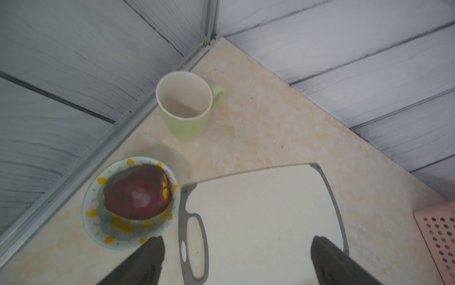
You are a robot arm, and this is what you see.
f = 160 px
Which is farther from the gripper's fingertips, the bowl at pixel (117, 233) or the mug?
The mug
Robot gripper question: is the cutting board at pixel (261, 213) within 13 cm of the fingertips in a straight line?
No
